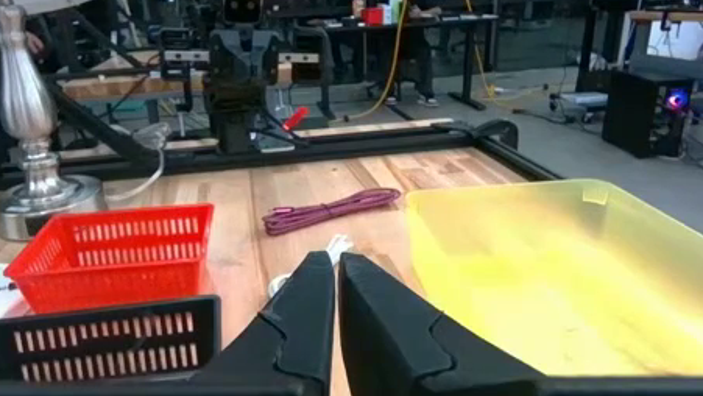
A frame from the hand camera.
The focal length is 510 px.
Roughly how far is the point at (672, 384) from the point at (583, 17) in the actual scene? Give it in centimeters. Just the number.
533.9
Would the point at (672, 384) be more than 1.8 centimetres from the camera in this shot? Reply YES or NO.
YES
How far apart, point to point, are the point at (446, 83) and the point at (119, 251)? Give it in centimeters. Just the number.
473.2
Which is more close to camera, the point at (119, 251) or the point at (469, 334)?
point at (469, 334)
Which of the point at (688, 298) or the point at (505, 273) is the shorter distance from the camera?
point at (688, 298)
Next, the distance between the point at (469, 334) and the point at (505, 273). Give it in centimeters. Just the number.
41.4
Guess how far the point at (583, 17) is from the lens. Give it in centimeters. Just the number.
471.1
